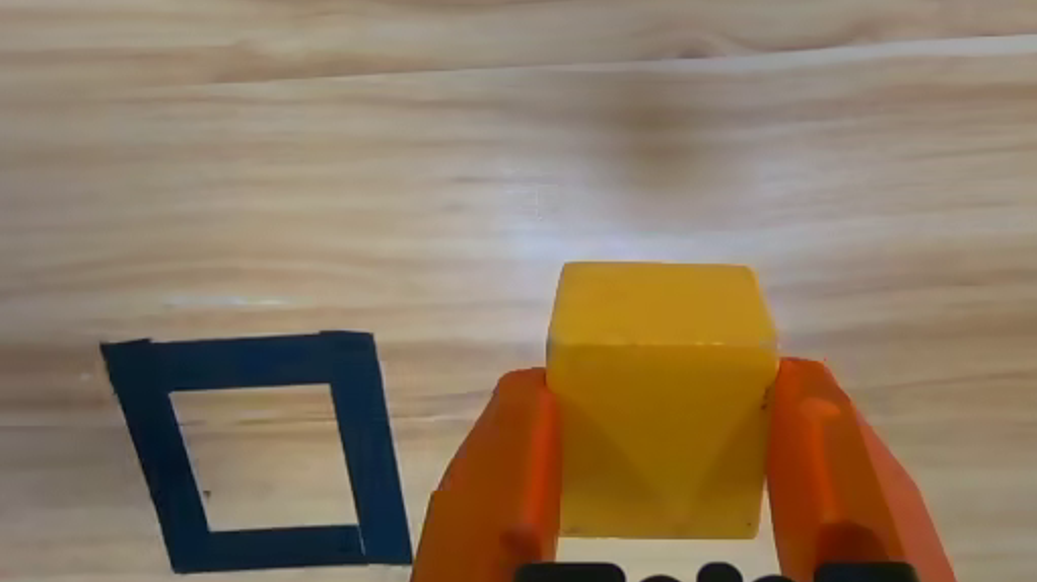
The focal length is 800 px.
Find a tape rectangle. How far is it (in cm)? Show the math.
Position in the image: (366, 451)
Edge pixels: (138, 459), (393, 446)
Apparent size = sqrt((393 - 138)^2 + (459 - 446)^2) = 255 px
True size: about 10.2 cm
Depth = focal length * true size / apparent size = 800 * 10.2 / 255 = 32.0 cm
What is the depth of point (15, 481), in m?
0.311
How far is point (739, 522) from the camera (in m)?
0.148
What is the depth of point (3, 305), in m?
0.283
